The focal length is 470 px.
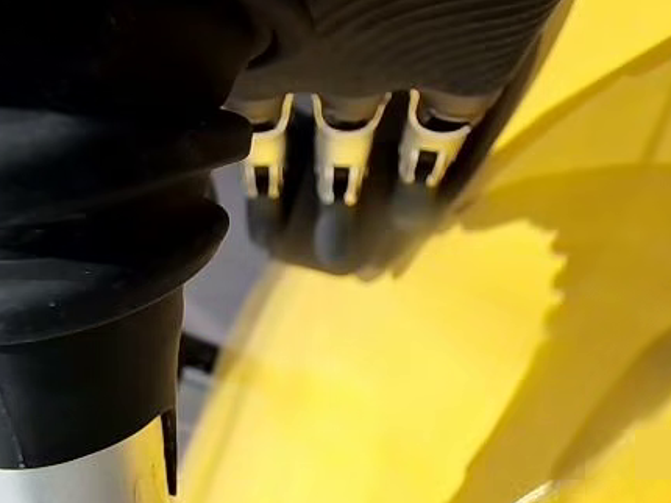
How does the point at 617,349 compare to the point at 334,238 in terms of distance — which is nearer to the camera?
the point at 617,349

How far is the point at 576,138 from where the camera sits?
150mm

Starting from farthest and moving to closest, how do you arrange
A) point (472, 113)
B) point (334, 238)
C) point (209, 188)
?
point (334, 238), point (472, 113), point (209, 188)

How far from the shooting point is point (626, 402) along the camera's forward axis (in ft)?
0.382

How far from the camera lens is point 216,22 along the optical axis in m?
0.055

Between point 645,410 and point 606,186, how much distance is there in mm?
59

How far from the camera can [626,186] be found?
13.7 centimetres

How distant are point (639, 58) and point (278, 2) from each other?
4.99 inches

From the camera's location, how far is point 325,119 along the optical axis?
0.387 ft

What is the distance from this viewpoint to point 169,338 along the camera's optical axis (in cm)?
6.4

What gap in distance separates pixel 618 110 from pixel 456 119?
53 mm

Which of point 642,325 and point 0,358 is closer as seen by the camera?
point 0,358

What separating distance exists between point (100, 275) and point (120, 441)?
0.086 feet

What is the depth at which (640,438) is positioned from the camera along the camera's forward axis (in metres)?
0.112

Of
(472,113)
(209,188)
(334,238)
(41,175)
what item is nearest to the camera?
(41,175)

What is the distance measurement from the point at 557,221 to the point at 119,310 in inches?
5.01

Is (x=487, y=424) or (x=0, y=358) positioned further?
(x=487, y=424)

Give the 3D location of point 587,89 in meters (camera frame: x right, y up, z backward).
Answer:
(0.073, 0.047, -0.152)

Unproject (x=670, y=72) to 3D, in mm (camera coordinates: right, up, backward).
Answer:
(88, 47, -140)

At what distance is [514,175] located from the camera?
0.520ft

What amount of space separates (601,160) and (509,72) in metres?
0.060

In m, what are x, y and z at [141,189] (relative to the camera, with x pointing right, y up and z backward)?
(-0.022, 0.007, -0.052)

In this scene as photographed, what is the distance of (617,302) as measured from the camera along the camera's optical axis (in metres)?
0.128
